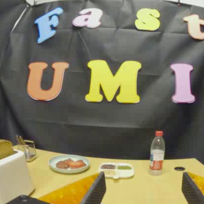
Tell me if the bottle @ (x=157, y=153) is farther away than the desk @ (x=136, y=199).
yes
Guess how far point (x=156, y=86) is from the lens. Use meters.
0.990 m.
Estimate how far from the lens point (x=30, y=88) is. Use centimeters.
I'd say 111.3 cm.
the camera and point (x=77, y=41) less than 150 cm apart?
yes
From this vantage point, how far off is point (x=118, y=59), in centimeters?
About 105.2 cm from the camera.
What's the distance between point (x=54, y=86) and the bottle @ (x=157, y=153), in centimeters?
Best guess: 84.4 cm.
